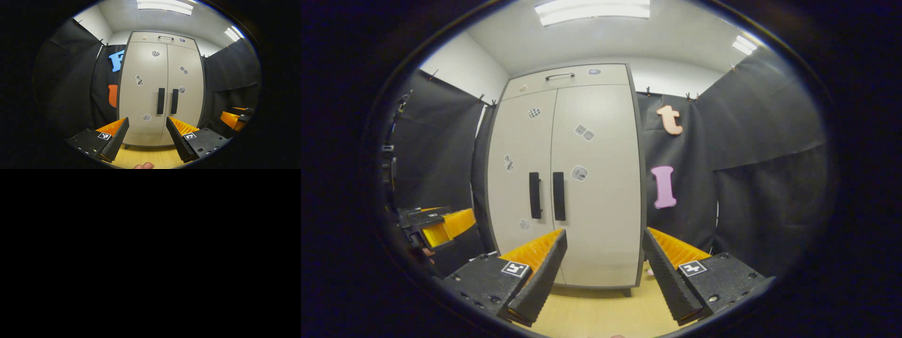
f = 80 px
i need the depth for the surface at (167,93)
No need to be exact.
364 millimeters.
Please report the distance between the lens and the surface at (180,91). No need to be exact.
367 millimeters.
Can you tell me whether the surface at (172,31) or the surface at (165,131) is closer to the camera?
The surface at (165,131).
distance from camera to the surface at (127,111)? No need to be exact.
352 millimeters.
